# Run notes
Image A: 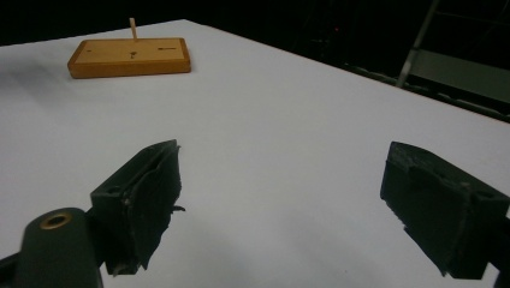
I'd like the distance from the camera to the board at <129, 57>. approximately 40.0 centimetres
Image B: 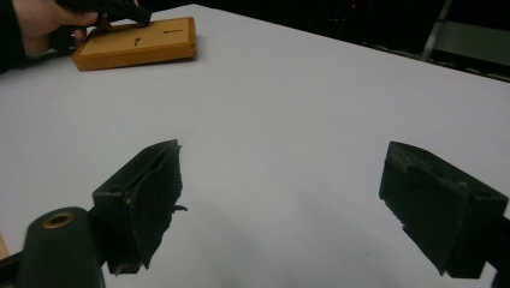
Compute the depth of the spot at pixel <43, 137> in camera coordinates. approximately 25.9 centimetres
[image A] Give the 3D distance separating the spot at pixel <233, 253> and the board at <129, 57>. approximately 35.1 centimetres
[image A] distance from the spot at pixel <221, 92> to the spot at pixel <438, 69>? approximately 163.1 centimetres
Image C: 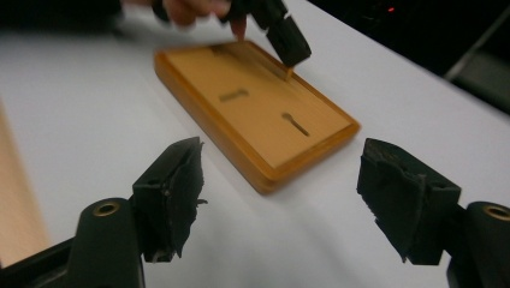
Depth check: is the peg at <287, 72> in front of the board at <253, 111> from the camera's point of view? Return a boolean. false
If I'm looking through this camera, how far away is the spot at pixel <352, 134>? approximately 23.1 centimetres
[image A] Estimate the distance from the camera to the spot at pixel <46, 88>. approximately 34.9 centimetres
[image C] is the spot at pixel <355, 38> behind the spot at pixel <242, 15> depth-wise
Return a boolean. true
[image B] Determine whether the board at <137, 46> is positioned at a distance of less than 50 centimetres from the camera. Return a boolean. true
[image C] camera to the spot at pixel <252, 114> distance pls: approximately 21.5 centimetres
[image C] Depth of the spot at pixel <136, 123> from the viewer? approximately 21.0 centimetres
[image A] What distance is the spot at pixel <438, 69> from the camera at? approximately 150.5 centimetres
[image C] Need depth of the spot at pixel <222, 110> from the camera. approximately 21.2 centimetres
